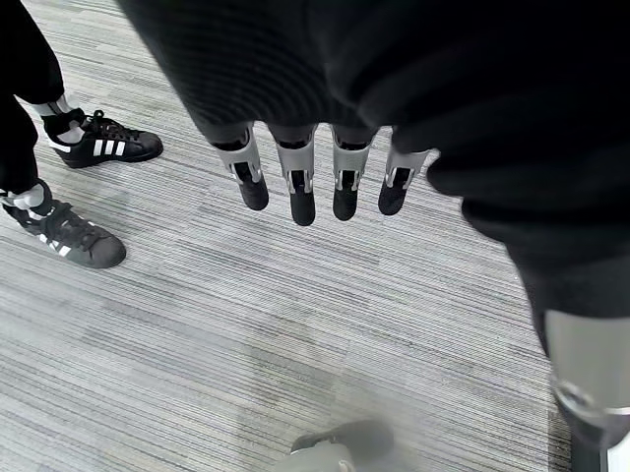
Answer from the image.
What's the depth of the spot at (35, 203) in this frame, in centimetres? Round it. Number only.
60
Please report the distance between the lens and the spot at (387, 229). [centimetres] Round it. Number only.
70
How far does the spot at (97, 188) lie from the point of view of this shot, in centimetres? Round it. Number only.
73
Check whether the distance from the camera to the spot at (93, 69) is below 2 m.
yes
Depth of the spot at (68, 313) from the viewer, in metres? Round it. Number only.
0.60
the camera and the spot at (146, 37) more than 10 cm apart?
no
